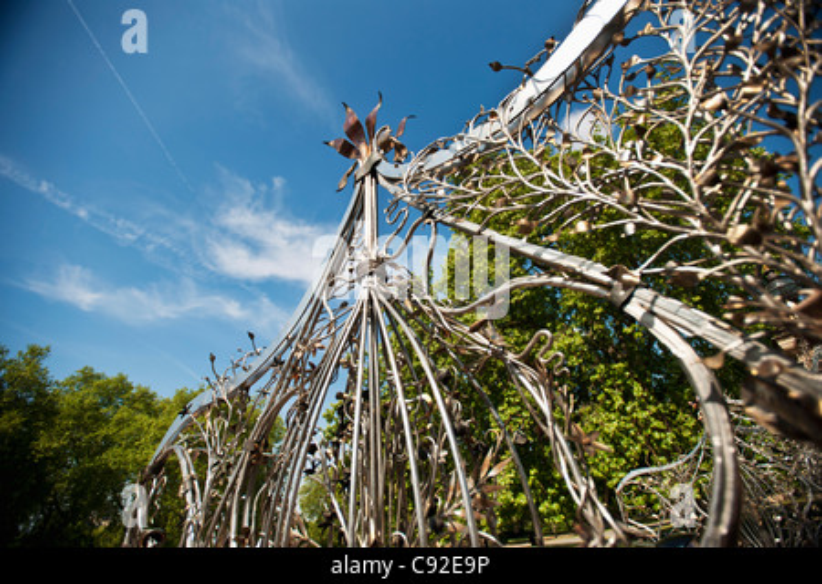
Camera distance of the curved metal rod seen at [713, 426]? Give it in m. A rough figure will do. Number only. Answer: 1.6
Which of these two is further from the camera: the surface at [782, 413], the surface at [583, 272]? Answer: surface at [583, 272]
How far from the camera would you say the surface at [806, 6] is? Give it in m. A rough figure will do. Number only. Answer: 1.8
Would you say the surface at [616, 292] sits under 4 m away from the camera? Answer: yep
